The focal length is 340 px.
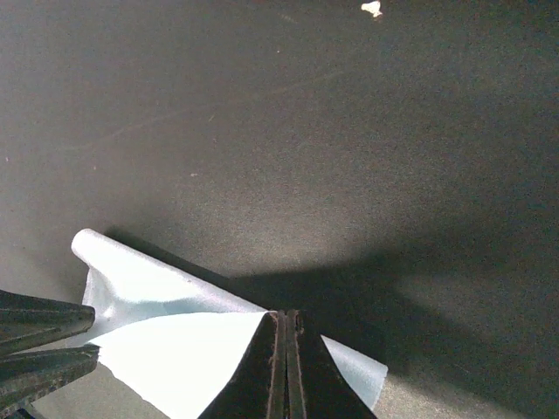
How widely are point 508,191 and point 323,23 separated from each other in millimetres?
76

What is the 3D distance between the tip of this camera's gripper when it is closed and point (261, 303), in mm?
33

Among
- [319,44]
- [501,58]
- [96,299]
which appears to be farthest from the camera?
[96,299]

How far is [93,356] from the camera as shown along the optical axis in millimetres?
140

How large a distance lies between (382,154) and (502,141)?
0.104ft

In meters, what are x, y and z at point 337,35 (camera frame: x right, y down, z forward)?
(0.020, -0.057, 0.109)

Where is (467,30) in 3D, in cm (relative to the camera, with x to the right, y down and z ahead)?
(5.3, -5.0, 9.3)

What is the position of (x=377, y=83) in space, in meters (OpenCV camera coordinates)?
(0.031, -0.039, 0.105)

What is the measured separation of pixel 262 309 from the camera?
12.6 centimetres

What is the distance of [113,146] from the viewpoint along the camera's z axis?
0.157 meters

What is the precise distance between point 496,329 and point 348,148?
2.65 inches

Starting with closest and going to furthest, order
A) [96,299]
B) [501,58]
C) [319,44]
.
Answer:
1. [501,58]
2. [319,44]
3. [96,299]

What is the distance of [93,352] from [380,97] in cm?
14.8

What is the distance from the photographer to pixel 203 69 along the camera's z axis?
0.133m

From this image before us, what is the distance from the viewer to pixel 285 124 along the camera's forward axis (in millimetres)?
119

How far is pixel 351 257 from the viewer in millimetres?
111

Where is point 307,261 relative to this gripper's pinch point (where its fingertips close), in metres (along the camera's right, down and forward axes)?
(0.008, -0.016, 0.023)

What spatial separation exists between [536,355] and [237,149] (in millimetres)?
111

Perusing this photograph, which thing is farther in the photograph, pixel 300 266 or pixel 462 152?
pixel 300 266

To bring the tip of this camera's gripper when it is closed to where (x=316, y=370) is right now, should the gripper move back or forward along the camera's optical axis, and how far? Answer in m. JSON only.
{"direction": "back", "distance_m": 0.032}

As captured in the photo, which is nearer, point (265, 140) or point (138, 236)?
point (265, 140)

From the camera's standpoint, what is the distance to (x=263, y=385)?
61 mm

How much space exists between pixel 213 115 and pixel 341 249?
0.070 m

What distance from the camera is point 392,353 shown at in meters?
0.107

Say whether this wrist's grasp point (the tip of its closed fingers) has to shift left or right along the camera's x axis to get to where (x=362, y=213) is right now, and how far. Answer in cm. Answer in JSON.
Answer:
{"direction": "right", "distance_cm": 2.5}

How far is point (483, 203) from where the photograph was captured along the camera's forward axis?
0.094 m
